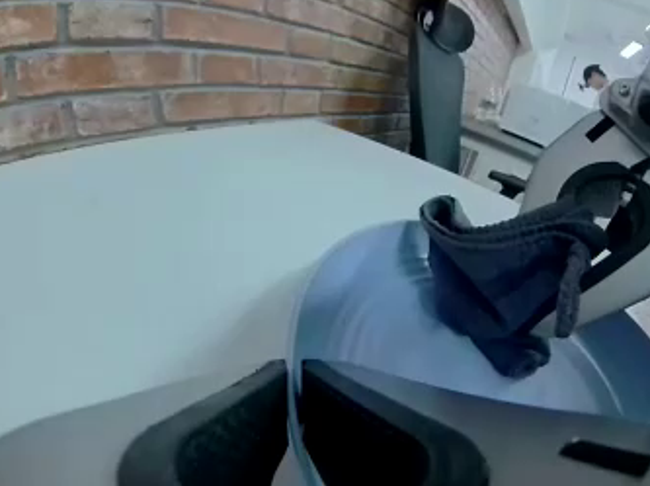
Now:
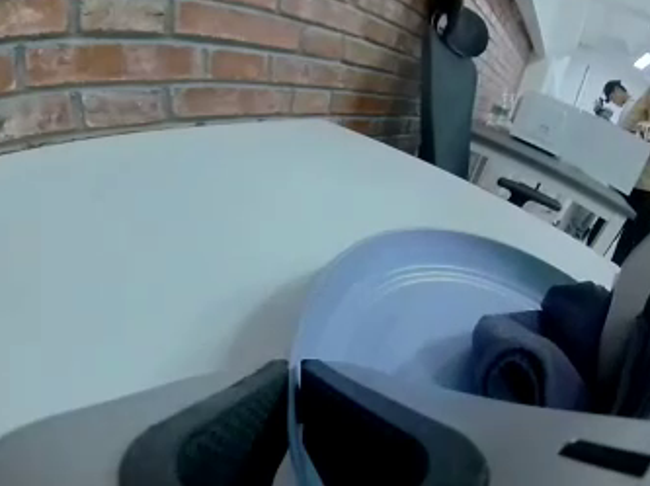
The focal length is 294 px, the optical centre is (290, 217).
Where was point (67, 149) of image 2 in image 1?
[60, 158]
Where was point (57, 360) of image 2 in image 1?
[61, 367]
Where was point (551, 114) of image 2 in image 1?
[539, 105]
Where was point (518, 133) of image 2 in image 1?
[507, 126]
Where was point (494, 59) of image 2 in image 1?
[481, 53]
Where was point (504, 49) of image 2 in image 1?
[491, 43]
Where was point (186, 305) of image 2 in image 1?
[186, 307]
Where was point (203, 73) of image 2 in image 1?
[193, 77]
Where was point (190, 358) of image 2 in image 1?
[193, 359]
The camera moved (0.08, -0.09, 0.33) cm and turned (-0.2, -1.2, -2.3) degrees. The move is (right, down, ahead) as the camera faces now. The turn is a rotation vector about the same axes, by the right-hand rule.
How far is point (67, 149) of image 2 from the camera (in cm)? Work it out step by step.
Same point in image 1: (60, 158)
Lens distortion: too large to triangulate
Depth by eye ≈ 30.8 cm
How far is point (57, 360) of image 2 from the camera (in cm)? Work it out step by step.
Same point in image 1: (61, 367)
Lens distortion: too large to triangulate
Depth by eye ≈ 11.5 cm
